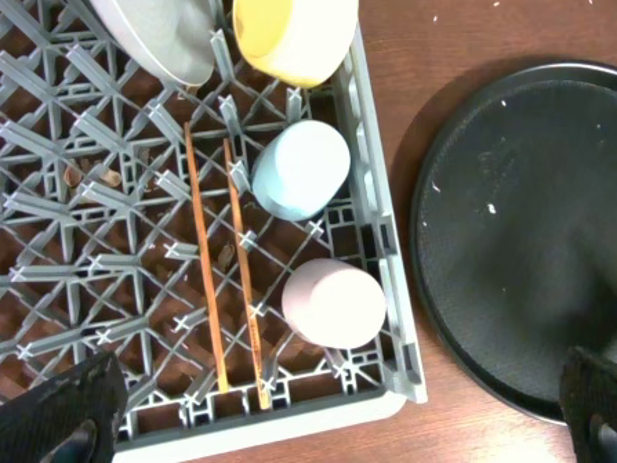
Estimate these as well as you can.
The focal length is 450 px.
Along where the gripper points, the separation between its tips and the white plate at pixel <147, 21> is 27.5 centimetres.
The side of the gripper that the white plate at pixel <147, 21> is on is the left.
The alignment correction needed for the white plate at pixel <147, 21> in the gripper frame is 14.2 centimetres left and 5.6 centimetres up.
